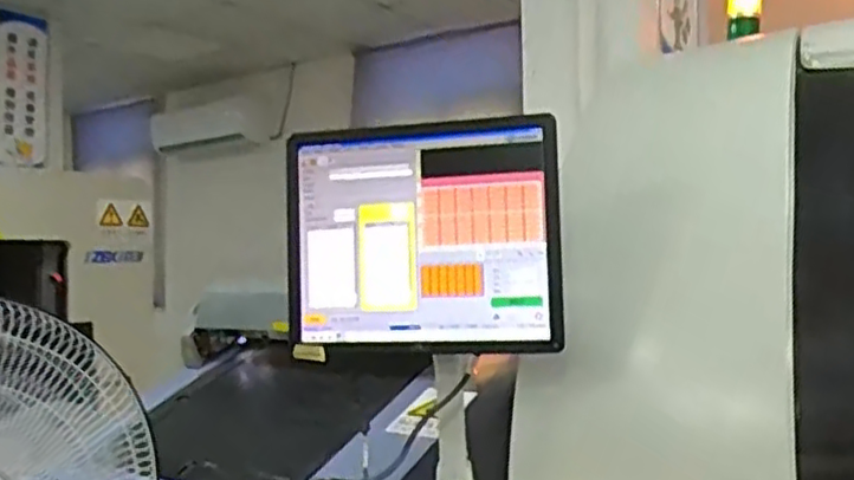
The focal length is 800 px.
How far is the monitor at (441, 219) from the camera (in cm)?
109.8
